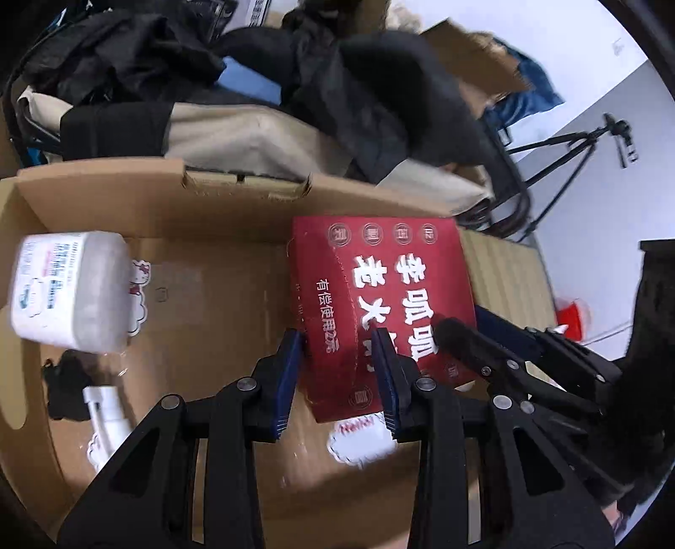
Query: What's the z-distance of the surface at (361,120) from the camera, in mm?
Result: ~208 millimeters
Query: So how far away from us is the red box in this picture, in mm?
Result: ~129 millimeters
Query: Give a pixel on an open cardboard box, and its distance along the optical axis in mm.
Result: (236,203), 135 millimeters
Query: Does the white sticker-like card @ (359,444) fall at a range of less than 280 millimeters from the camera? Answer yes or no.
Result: Yes
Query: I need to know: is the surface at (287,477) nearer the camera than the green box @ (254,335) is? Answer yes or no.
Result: No green box in view
